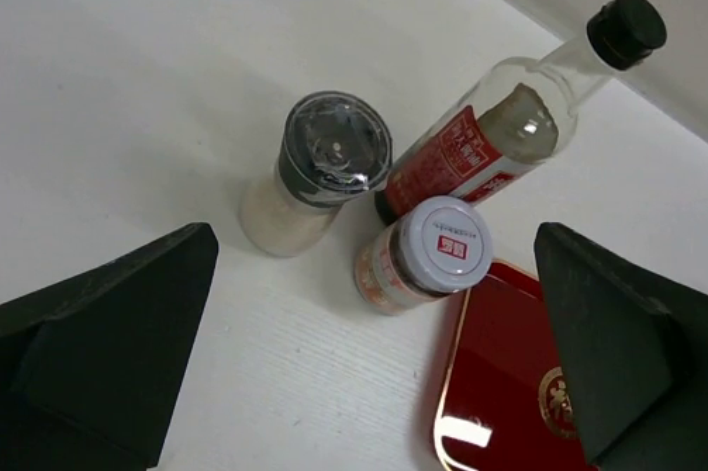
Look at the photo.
Operator: Is the white-lidded jar near (424, 252) sitting left or right of the fingertips? Format: JSON
Robot: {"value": "right"}
Operator: Should the hand be moved left or right to match up with the grey-lidded jar near (314, 173)? Format: JSON
Robot: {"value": "left"}
Operator: How much does the wrist need to advance for the fingertips to be even with the white-lidded jar near (424, 252) in inches? Roughly is fine. Format: JSON
Robot: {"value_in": 4}
Operator: Going 5 inches along the direction the fingers point: short of the grey-lidded jar near (314, 173) still? Format: JSON
Robot: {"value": false}
Operator: tool tip to the tall bottle near (514, 123), distance please
In inches, please. Roughly is fine. Format: JSON
Robot: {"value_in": 7}
